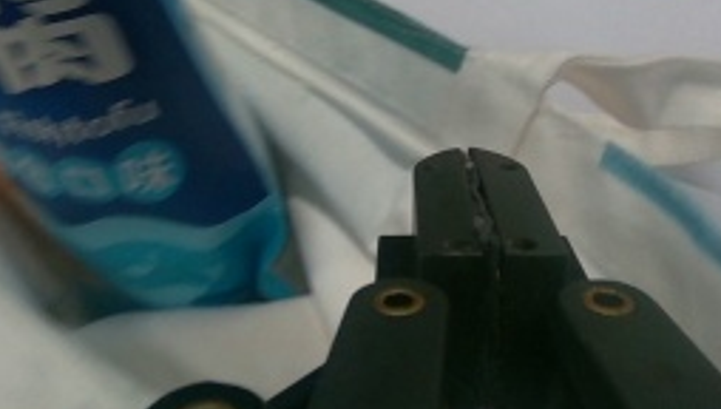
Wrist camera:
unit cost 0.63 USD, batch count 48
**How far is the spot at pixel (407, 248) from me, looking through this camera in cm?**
9.4 cm.

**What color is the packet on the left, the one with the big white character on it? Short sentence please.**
It's dark blue with lighter blue toward the bottom.

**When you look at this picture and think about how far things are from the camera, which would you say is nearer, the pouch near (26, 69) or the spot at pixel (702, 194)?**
The pouch near (26, 69).

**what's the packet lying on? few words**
crumpled white fabric

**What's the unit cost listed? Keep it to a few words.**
0.63 USD

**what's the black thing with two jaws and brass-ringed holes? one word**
Gripper

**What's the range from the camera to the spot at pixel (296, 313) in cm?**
18.9 cm.

